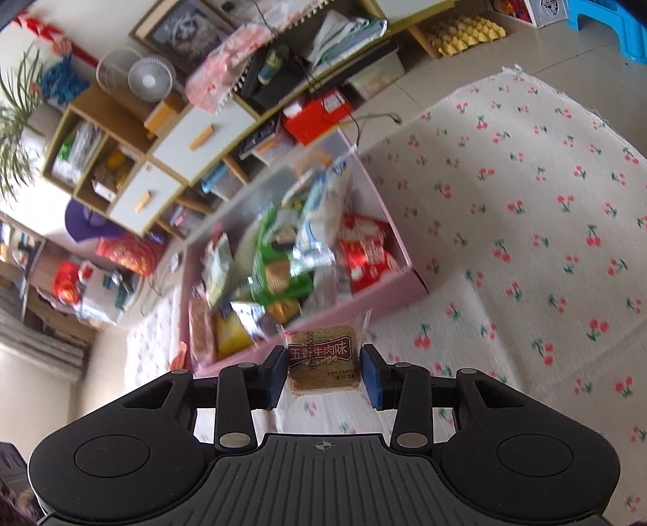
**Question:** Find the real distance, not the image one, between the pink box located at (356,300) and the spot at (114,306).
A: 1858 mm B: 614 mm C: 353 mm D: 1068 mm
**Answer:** A: 1858 mm

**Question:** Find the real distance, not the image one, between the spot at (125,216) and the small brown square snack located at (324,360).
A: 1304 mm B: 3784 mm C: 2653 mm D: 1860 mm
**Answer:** A: 1304 mm

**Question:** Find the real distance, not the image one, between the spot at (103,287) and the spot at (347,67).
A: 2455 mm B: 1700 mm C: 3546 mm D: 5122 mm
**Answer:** B: 1700 mm

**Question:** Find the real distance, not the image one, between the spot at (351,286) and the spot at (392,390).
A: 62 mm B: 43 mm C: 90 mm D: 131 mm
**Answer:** D: 131 mm

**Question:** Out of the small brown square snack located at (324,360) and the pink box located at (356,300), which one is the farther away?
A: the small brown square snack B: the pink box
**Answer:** B: the pink box

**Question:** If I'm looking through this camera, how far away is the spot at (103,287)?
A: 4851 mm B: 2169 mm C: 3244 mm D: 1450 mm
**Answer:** D: 1450 mm

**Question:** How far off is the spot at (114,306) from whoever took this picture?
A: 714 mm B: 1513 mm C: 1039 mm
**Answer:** B: 1513 mm

